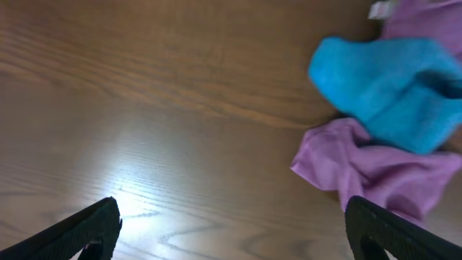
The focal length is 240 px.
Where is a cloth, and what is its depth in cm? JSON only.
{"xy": [400, 179], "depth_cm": 37.1}
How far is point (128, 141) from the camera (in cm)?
38.4
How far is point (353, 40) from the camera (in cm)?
38.2
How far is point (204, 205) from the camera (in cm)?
39.6
